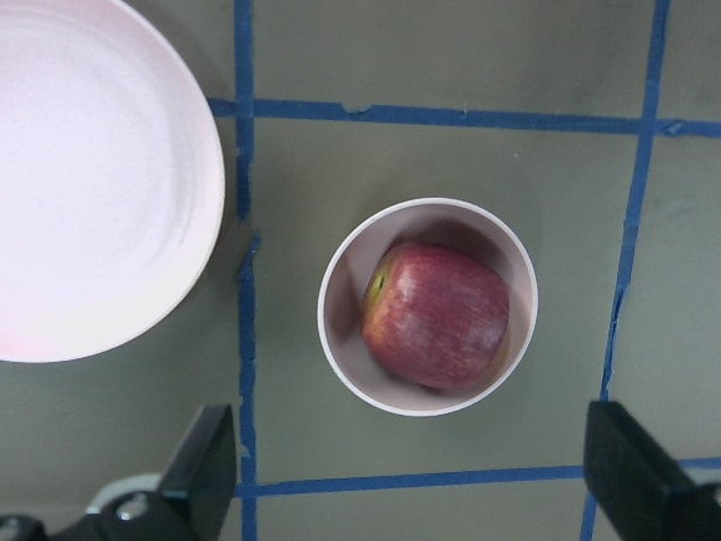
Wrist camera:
**If I'm looking through this camera, how far away is the bowl at [331, 342]?**
310 millimetres

**Which one is closer to the lens, the spot at pixel [376, 323] or the spot at pixel [677, 89], in this image?**
The spot at pixel [376, 323]

**What's the spatial distance between the bowl at [331, 342] and the plate at [68, 168]?**
169 millimetres

**If I'm looking through this camera, how far away is the apple at [436, 316]?**
292 millimetres

